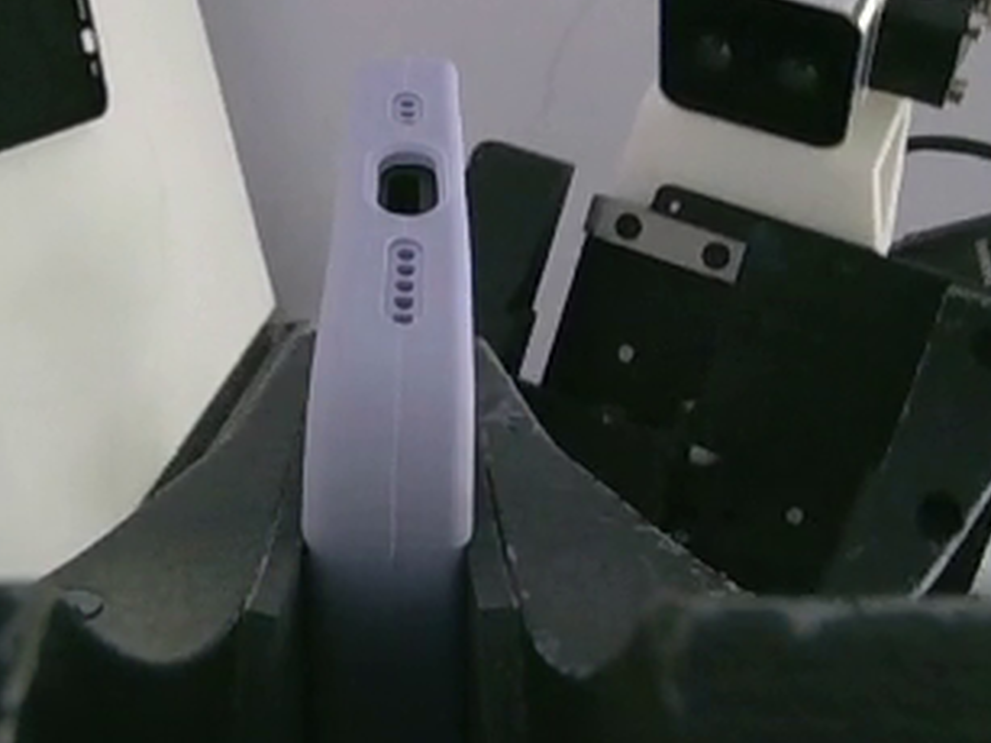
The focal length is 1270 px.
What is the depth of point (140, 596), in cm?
7.6
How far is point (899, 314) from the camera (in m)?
0.242
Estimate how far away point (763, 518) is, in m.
0.251
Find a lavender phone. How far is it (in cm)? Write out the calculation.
Location: (388, 402)
Edges: (305, 513), (472, 513)
Span in pixels = 472 - 305 = 167 px
True span ≈ 1.2 cm
Depth = focal length × true span / span in pixels = 1270 × 1.2 / 167 = 9.1 cm
